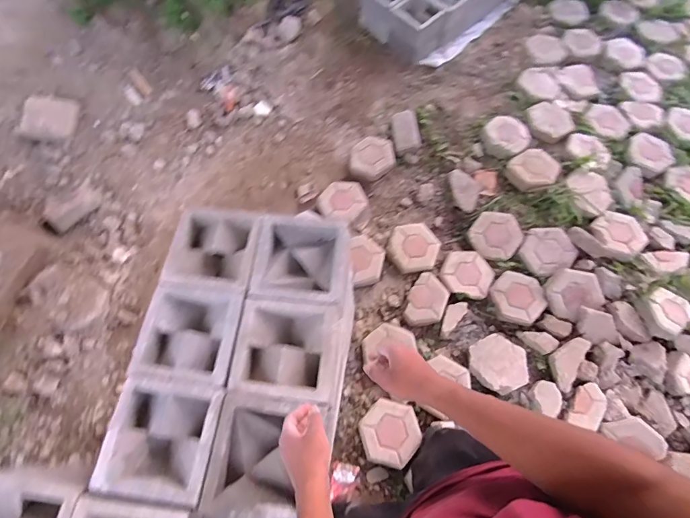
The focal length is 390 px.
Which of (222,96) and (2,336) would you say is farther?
(222,96)

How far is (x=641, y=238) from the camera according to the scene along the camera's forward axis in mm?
1564

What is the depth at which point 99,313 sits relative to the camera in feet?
4.952

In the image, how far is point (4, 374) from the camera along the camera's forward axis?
137.1 centimetres

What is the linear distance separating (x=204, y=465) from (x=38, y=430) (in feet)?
3.394

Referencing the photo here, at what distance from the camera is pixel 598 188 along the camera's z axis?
5.369ft

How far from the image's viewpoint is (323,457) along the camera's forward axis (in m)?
0.521

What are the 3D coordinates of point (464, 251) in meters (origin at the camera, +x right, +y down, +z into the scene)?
(0.492, -0.032, 1.589)

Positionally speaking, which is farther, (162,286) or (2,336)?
(2,336)

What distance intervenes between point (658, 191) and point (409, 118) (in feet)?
3.695

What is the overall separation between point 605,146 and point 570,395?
115.2 cm

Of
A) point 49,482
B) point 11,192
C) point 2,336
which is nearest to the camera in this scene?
point 49,482

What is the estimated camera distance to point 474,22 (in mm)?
2036

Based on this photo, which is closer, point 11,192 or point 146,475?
point 146,475

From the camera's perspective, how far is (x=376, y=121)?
1.825m

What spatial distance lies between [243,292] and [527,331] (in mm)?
1120

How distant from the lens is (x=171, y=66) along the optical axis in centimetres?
203.4

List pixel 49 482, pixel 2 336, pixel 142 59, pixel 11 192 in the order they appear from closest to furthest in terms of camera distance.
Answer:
pixel 49 482
pixel 2 336
pixel 11 192
pixel 142 59

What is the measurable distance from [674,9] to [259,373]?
2734mm

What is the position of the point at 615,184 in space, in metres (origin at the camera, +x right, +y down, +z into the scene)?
(1.150, -0.316, 1.639)

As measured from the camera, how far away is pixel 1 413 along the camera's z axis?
1.324 m

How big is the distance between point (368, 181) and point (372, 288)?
505mm

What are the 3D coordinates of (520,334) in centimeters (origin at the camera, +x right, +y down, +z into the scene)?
(66.9, 28.8, 146.7)
